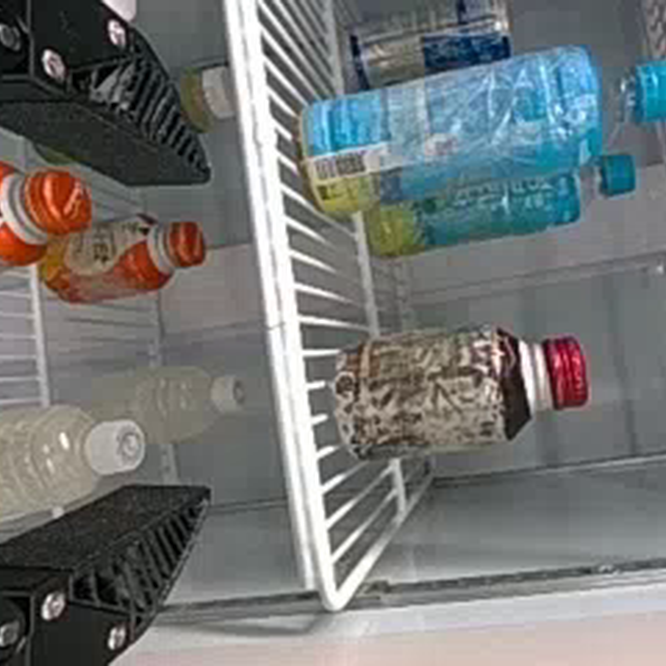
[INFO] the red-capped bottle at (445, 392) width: 6 cm
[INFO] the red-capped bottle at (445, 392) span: 13 cm
